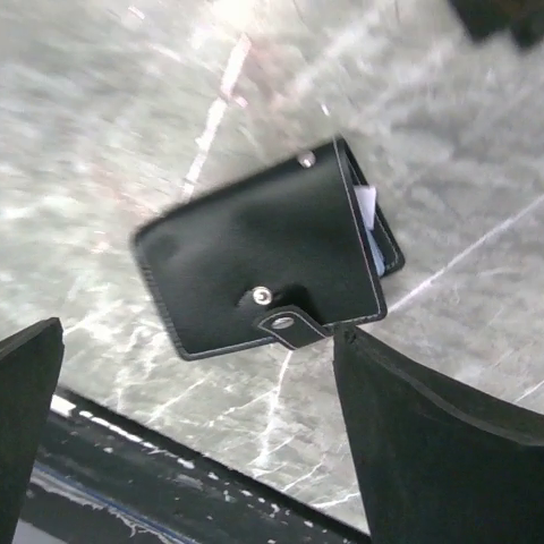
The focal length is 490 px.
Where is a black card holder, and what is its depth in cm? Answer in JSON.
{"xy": [257, 263], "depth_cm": 22.5}
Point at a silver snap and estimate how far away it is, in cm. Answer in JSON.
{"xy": [261, 294], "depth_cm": 22.8}
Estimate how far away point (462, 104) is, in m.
0.20
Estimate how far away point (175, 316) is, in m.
0.24
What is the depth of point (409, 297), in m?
0.23
